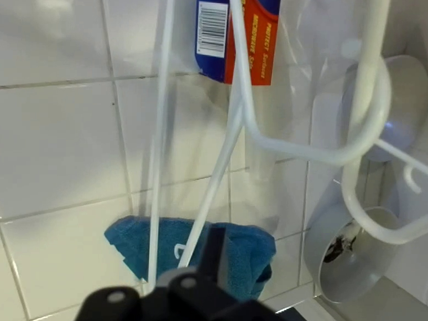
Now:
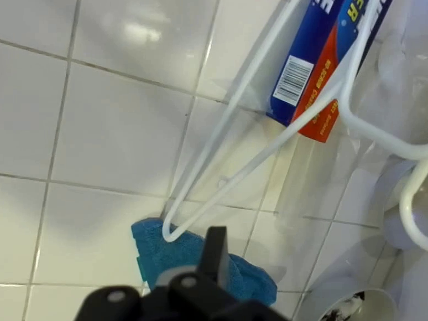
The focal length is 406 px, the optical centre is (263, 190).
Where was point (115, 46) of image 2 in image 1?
[2, 58]
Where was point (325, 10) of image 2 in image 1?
out of view
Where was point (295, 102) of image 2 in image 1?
[222, 54]
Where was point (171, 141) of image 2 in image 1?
[109, 137]
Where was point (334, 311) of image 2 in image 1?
[339, 238]
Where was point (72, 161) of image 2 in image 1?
[13, 193]
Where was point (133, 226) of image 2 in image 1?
[106, 233]
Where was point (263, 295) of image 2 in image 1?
[261, 251]
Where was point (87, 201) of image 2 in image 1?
[48, 226]
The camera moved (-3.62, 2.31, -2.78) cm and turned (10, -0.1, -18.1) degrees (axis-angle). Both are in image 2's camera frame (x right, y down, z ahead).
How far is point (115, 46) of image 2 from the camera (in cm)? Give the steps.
Match in image 1: (2, 58)
Lens distortion: small
Without the rotation = (2, 58) rotated by (-10, 0.1, 18.1) degrees = (57, 63)
Shift in x = 57 - 115 = -58 px
Pixels from centre = 57 - 263 = -206 px
Depth = (focal length × move right - pixels from centre × move ahead) / shift = (406 × (-3.62) - (-206) × (-2.78)) / (-58) = (-1469.72 - 572.68) / (-58) = -2042.4 / (-58) = 35.2 cm
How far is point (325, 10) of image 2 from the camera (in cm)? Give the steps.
Match in image 1: out of view, so can't triangulate
Estimated depth ≈ 36.6 cm
